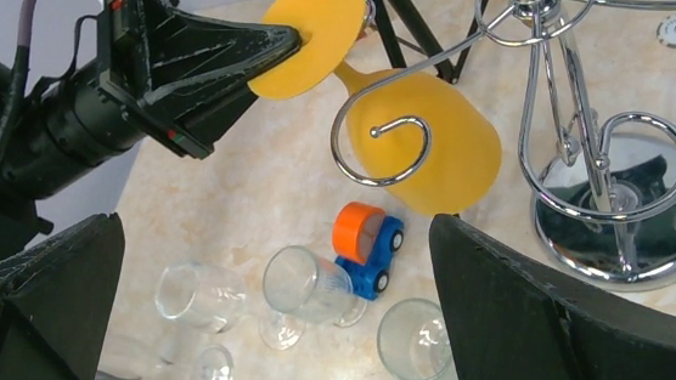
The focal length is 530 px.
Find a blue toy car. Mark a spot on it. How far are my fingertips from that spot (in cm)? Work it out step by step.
Where the fingertips would meet: pixel (271, 223), depth ≈ 14.9 cm
Blue toy car: pixel (366, 231), depth ≈ 55.4 cm
Forward = object depth − fingertip depth = 55.4 − 14.9 = 40.5 cm
Right of the fingertips ≈ 8.9 cm
Down from the fingertips ≈ 6.5 cm
Straight-line distance = √(forward² + right² + down²) = √(40.5² + 8.9² + 6.5²) = 42.0 cm
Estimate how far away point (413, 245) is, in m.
0.583
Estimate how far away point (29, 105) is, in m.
0.317
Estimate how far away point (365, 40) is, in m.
0.757
